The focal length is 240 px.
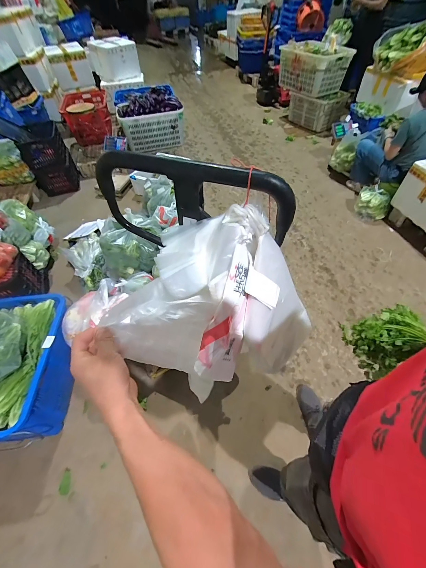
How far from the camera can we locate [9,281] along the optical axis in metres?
1.332

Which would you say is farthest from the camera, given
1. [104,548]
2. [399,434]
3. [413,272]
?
[413,272]

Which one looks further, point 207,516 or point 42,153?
point 42,153

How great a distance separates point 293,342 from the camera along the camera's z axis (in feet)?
2.384

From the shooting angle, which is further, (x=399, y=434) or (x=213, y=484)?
(x=213, y=484)

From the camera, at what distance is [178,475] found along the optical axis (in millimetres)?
284

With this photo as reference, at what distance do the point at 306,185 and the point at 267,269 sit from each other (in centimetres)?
228.0

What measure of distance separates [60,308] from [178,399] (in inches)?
31.13

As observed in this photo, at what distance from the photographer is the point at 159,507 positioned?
26.5 cm

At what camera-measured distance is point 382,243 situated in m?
1.867

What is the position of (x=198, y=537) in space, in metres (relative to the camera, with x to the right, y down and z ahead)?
(-0.015, 0.258, 0.247)

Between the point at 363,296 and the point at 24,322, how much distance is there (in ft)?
6.507

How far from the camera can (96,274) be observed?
62.68 inches

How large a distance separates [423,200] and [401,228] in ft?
0.993

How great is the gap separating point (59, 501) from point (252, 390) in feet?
3.243

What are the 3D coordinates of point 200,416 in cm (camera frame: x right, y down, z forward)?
(-6.2, 67.7, 124.1)

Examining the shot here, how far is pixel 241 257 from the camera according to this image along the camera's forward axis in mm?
463

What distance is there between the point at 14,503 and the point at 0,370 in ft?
1.961

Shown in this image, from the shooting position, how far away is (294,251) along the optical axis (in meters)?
1.903

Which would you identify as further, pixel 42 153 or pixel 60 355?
pixel 42 153

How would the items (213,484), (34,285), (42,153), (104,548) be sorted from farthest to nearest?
(42,153), (34,285), (104,548), (213,484)

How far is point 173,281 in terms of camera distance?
1.587ft

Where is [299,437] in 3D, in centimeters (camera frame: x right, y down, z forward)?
(42.2, 74.6, 117.9)
